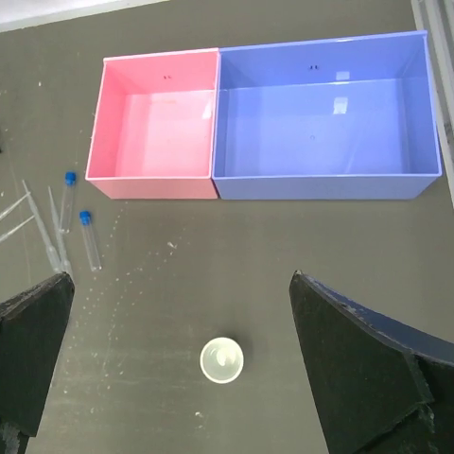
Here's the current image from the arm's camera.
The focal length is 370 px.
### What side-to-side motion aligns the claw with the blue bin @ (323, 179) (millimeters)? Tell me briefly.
Something like 145 mm to the right.

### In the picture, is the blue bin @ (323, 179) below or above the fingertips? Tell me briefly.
In the picture, the blue bin @ (323, 179) is above the fingertips.

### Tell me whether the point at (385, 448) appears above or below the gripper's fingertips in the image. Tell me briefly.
The point at (385, 448) appears below the gripper's fingertips in the image.

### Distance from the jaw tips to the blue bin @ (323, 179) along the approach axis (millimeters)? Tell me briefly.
About 209 mm.

